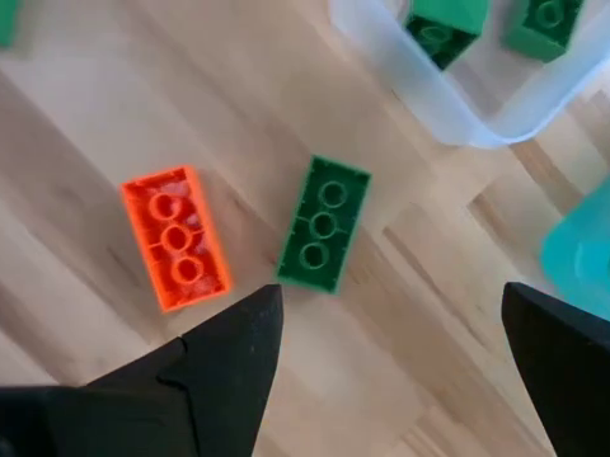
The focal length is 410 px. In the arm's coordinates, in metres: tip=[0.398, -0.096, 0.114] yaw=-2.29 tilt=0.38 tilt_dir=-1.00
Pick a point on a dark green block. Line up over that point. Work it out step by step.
Dark green block: at (323, 221)
Where the gripper would land: (352, 263)
Gap right in the picture ≈ -0.018 m
Gap up in the picture ≈ 0.023 m
Picture right, in the arm's axes = (cos(yaw), sin(yaw)) = (cos(-2.29), sin(-2.29)) = (-0.659, -0.752)
Picture up, in the arm's axes = (-sin(yaw), cos(yaw)) = (0.752, -0.659)
Move = gap right × picture right + gap up × picture up = -0.018 × (-0.659, -0.752) + 0.023 × (0.752, -0.659) = (0.029, -0.002) m
Goal = tip + move = (0.398, -0.096) + (0.029, -0.002) = (0.427, -0.098) m
Distance to move = √(0.029² + (-0.002)²) = 0.029 m
Lined up before moving (within 0.02 m)? 0.029 ≥ 0.02, so no
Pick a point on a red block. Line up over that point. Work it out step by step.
Red block: at (176, 238)
Where the gripper would land: (352, 263)
Gap right in the picture ≈ -0.088 m
Gap up in the picture ≈ 0.014 m
Picture right, in the arm's axes = (cos(yaw), sin(yaw)) = (cos(-2.29), sin(-2.29)) = (-0.659, -0.752)
Picture up, in the arm's axes = (-sin(yaw), cos(yaw)) = (0.752, -0.659)
Move = gap right × picture right + gap up × picture up = -0.088 × (-0.659, -0.752) + 0.014 × (0.752, -0.659) = (0.069, 0.057) m
Goal = tip + move = (0.398, -0.096) + (0.069, 0.057) = (0.467, -0.039) m
Distance to move = √(0.069² + 0.057²) = 0.089 m
Lined up before moving (within 0.02 m)? 0.089 ≥ 0.02, so no
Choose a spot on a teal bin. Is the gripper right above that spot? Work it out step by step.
Teal bin: at (605, 255)
Where the gripper would land: (352, 263)
Gap right in the picture ≈ 0.112 m
Gap up in the picture ≈ 0.007 m
Picture right, in the arm's axes = (cos(yaw), sin(yaw)) = (cos(-2.29), sin(-2.29)) = (-0.659, -0.752)
Picture up, in the arm's axes = (-sin(yaw), cos(yaw)) = (0.752, -0.659)
Move = gap right × picture right + gap up × picture up = 0.112 × (-0.659, -0.752) + 0.007 × (0.752, -0.659) = (-0.069, -0.089) m
Goal = tip + move = (0.398, -0.096) + (-0.069, -0.089) = (0.329, -0.185) m
Distance to move = √((-0.069)² + (-0.089)²) = 0.113 m
Lined up (within 0.02 m)? 0.113 ≥ 0.02, so no
